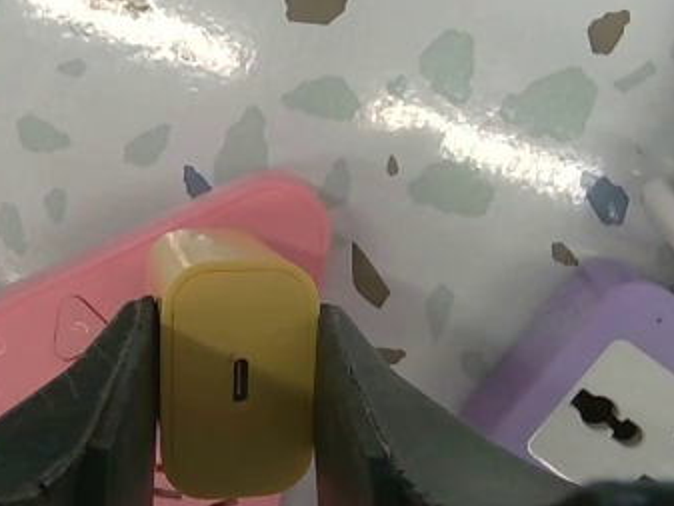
Distance to point x=249, y=81 exceeds distance to point x=51, y=453 by how much? Give it in millimetres. Answer in JSON.
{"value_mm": 139}
How far from the camera would you say point x=391, y=205 is? Give it in millimetres. Answer in JSON.
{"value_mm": 216}
what is distance of point x=407, y=281 to the camera
Give it in millimetres. Answer in JSON.
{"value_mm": 218}
What depth does the camera see point x=651, y=275 at? Give it in millimetres. Answer in JSON.
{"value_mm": 214}
